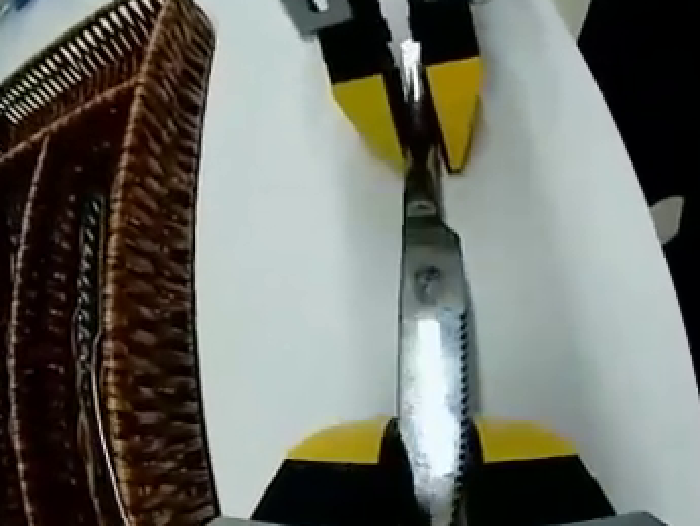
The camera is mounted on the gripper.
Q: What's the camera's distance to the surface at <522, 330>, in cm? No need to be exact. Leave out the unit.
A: 15
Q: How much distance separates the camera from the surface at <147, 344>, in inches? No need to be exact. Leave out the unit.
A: 6
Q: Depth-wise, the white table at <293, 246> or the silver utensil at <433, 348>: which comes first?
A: silver utensil
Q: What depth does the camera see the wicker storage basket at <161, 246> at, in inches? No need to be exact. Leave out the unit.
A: 7
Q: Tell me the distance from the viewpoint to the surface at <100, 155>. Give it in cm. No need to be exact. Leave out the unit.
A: 22
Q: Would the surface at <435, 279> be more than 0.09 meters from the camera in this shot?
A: Yes.
